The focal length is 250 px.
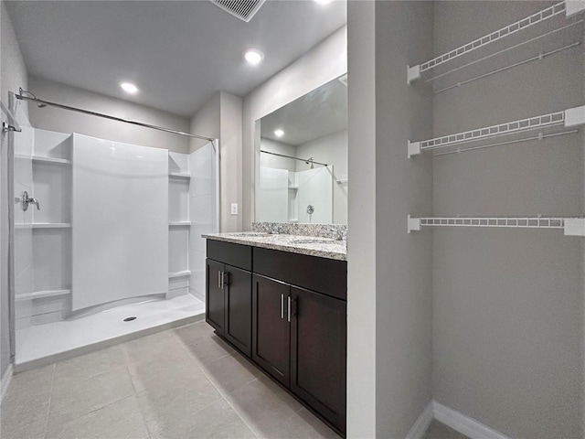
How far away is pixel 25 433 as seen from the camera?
1190 millimetres

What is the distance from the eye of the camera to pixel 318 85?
194cm

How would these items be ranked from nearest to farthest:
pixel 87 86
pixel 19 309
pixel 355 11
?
pixel 355 11
pixel 19 309
pixel 87 86

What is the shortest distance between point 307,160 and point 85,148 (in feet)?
7.43

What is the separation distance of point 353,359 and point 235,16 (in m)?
2.12

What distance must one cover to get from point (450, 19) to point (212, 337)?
261cm

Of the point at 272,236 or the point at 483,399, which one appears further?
the point at 272,236

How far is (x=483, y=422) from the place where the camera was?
3.71ft

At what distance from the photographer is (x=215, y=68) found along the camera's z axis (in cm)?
224

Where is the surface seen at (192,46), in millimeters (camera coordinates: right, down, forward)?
(-788, -1364, 1974)

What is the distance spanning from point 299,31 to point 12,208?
2.34m

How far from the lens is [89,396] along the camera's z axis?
4.71 ft

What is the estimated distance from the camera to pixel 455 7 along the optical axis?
1170mm

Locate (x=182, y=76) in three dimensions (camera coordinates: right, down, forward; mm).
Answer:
(-1048, -1361, 2385)

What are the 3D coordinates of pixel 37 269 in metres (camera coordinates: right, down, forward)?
(-2.41, 0.47, 2.38)

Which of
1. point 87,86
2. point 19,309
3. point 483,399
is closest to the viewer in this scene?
point 483,399

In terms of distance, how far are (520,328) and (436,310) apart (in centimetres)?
32

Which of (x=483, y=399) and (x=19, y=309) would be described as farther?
(x=19, y=309)

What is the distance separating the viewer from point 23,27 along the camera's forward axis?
1.78m

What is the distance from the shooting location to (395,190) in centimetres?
99

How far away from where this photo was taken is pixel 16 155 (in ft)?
5.86

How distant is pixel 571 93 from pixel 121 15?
247cm
